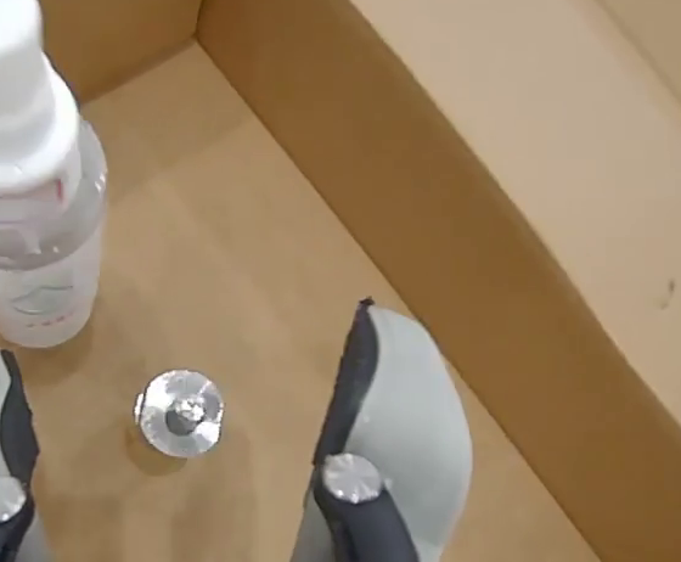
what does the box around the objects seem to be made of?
brown cardboard

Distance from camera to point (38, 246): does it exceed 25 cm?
No

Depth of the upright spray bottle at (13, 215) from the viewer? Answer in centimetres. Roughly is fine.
10

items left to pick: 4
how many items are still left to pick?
4 items

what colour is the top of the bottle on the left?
white

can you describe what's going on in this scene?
a gripper with two grey and black fingers is reaching down into a brown box. a see-through bottle with a white top stands on the left, and a small round shiny silver object sits between the fingers.

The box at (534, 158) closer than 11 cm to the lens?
No

